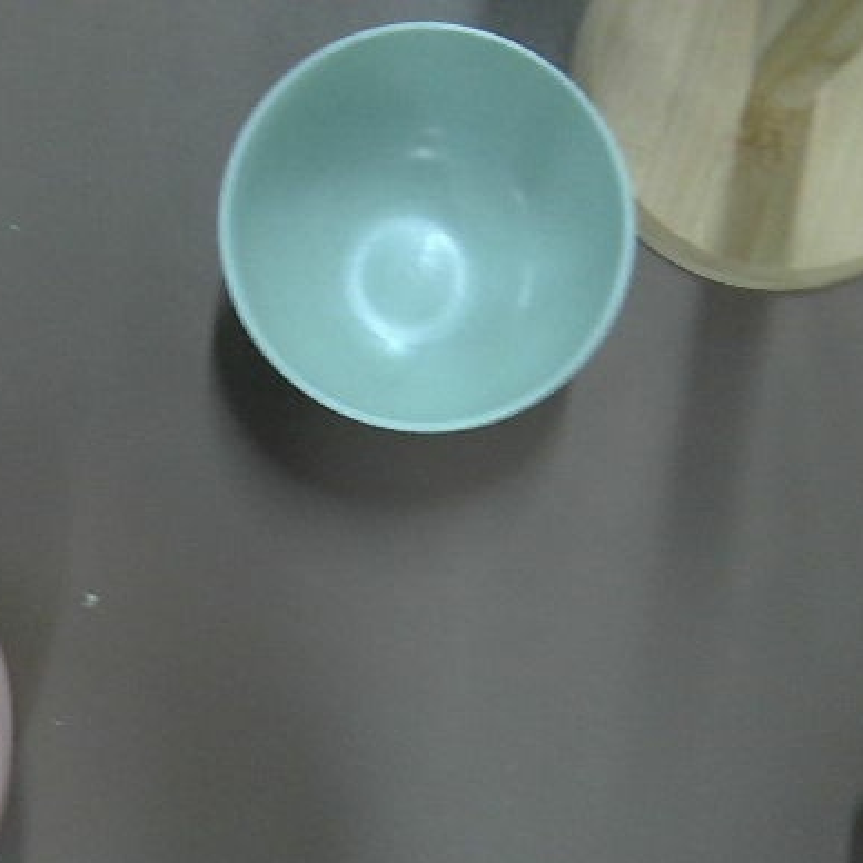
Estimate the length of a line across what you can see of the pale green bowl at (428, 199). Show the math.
Actual size ≈ 13.4 cm
Opposite edges: (219, 226), (632, 226)
Size in pixels = 632 - 219 = 413 px
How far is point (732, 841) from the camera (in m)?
0.38
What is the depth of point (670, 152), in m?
0.38
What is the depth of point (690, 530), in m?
0.38
